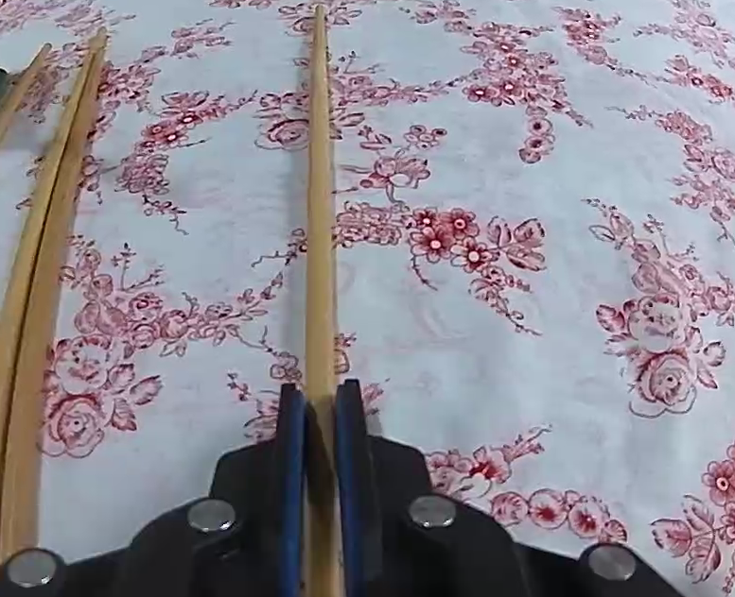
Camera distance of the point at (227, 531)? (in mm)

74 mm

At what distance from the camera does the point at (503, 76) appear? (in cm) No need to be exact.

21 cm

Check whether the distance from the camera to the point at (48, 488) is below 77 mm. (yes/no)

No

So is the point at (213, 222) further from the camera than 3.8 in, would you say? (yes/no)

Yes

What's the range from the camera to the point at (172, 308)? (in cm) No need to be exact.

15 cm

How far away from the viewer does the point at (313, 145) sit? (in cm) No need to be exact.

19 cm

